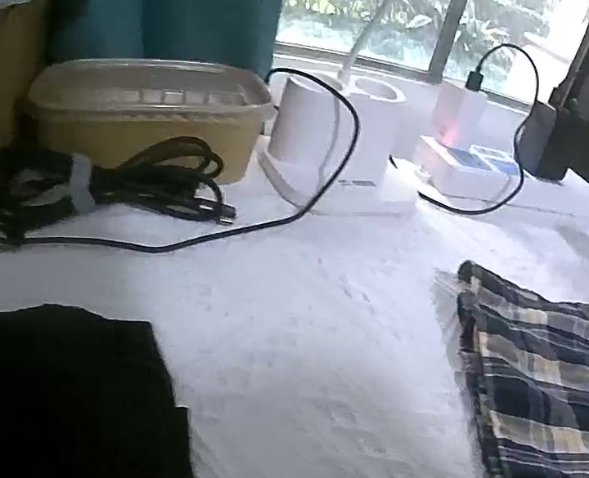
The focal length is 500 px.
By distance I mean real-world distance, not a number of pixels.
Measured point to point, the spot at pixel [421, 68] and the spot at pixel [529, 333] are 176 cm apart.
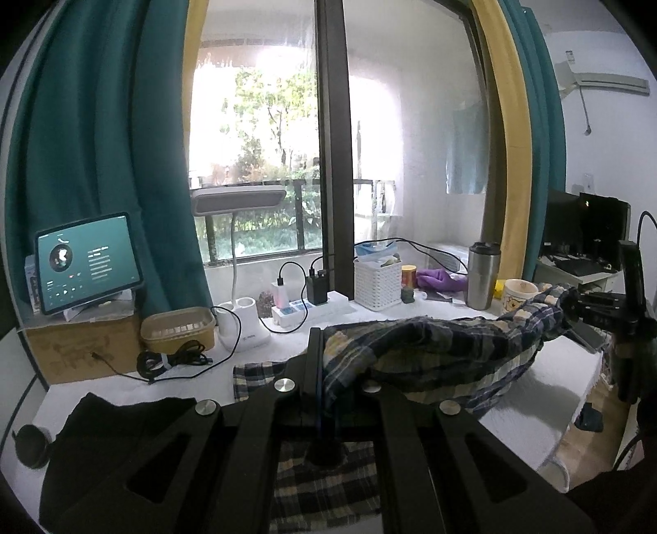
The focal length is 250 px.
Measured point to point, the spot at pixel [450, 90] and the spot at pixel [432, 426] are 114 cm apart.
